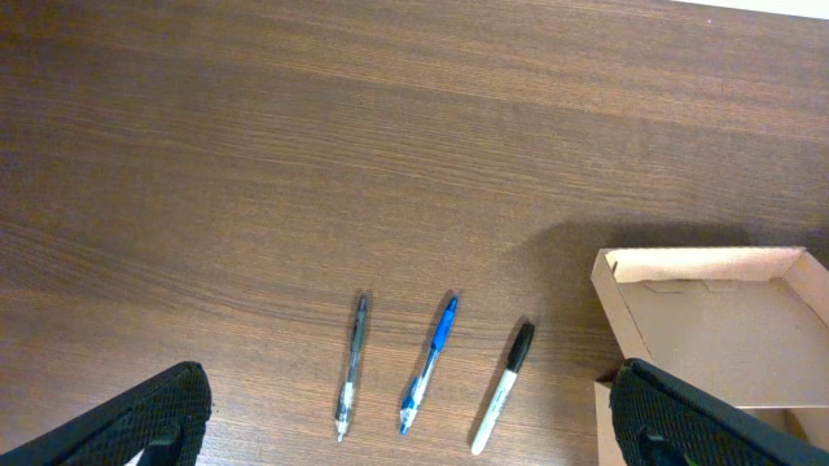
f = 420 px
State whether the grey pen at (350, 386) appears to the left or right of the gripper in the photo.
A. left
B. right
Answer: A
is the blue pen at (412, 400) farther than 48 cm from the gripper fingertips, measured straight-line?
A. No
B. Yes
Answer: A
